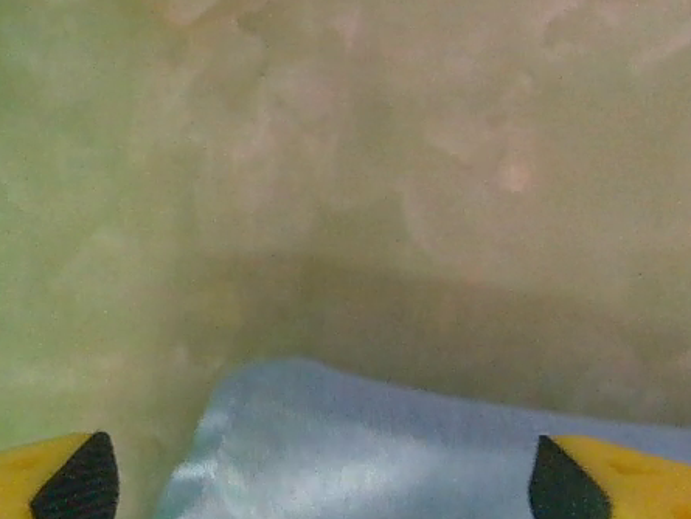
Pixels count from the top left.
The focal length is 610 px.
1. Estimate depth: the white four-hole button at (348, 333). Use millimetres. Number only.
White four-hole button not found
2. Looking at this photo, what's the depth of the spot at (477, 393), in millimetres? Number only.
162
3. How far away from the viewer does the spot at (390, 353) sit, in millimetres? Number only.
159
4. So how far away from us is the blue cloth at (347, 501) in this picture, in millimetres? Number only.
142
